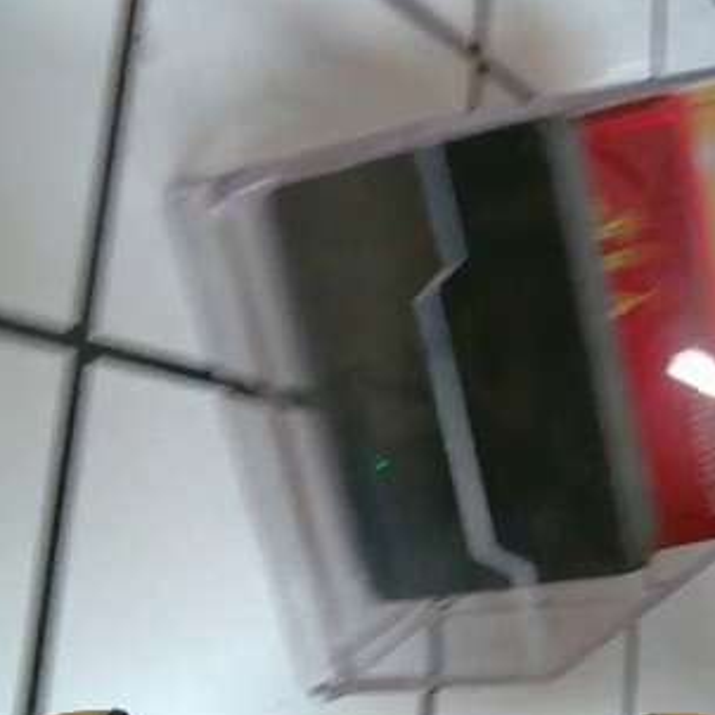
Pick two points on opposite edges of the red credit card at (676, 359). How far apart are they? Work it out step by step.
True size ≈ 9.0 cm
Edges: (631, 105), (709, 538)
Apparent size = √((709 − 631)² + (538 − 105)²) = 440 px
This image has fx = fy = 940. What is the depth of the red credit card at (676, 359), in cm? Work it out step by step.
Distance from the camera = focal length × true size ÷ apparent size = 940 × 9.0 ÷ 440 = 19.2 cm
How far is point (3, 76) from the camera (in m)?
0.147
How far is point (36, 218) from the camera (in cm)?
15.0
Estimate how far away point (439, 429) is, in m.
0.175
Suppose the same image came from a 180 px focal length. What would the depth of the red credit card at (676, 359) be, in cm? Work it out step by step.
Distance from the camera = focal length × true size ÷ apparent size = 180 × 9.0 ÷ 440 = 3.7 cm
